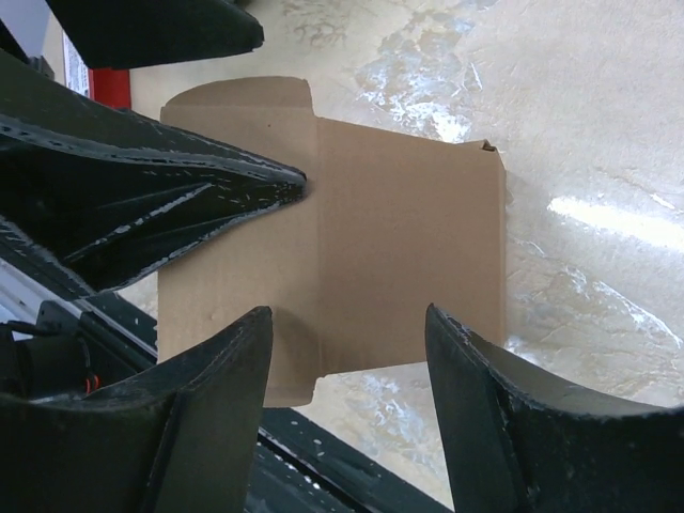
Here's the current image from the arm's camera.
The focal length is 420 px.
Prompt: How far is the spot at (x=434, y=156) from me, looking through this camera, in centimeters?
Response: 19.3 cm.

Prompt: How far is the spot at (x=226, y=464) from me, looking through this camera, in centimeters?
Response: 9.4 cm.

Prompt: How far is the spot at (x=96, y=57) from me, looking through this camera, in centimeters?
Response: 17.7 cm.

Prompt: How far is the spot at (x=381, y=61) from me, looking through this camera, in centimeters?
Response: 31.2 cm.

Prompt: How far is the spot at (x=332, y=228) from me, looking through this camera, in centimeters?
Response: 16.5 cm.

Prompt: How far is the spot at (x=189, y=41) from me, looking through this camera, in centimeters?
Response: 18.0 cm.

